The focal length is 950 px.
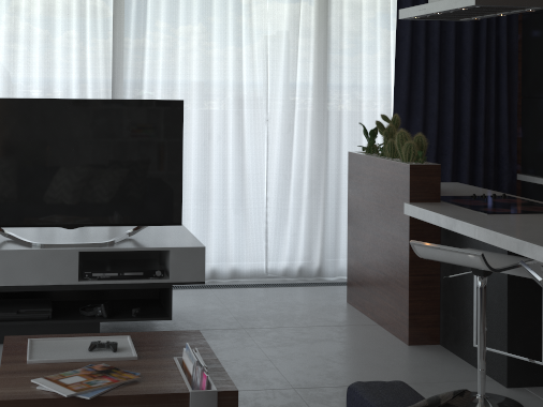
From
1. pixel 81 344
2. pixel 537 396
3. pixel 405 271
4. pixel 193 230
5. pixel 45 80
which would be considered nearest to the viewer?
pixel 81 344

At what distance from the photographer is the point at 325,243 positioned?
6.96 meters

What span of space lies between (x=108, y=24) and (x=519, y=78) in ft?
9.98

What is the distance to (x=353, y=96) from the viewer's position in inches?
270

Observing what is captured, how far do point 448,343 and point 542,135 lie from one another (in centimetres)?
223

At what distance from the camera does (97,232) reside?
18.2 feet

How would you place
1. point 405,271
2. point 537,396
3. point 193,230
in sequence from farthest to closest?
point 193,230 > point 405,271 > point 537,396

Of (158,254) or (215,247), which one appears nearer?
(158,254)

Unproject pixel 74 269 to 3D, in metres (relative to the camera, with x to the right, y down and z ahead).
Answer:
(-1.03, 0.34, 5.02)

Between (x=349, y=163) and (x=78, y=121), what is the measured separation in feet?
6.07

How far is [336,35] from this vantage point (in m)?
6.79

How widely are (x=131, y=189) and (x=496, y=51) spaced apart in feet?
10.6

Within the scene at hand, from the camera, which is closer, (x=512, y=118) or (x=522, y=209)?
(x=522, y=209)

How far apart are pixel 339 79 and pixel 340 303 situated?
163cm

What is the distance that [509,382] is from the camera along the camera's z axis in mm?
4592

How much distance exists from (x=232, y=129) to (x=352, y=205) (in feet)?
3.71

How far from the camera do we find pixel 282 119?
22.3 feet

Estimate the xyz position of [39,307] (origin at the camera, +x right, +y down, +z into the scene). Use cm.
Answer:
(-122, 55, 504)

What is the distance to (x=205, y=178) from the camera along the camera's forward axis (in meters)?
6.65

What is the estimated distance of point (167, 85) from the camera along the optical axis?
6515 millimetres

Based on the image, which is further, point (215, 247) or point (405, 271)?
point (215, 247)

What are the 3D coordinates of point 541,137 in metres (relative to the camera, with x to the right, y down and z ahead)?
(1.89, -0.47, 6.81)

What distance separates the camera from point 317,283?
6.82 m
